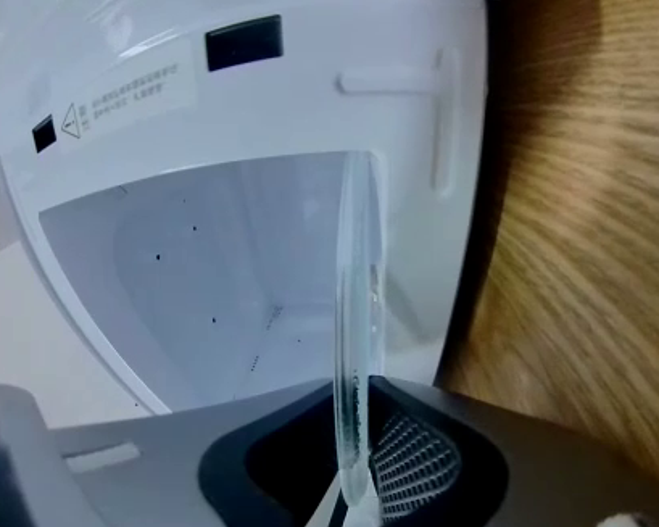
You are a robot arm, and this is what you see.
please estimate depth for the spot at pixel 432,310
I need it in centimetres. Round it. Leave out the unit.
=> 9
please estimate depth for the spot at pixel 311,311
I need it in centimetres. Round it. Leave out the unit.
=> 42
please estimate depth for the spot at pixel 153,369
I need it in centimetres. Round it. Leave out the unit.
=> 17
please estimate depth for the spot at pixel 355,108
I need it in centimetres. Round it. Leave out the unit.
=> 6
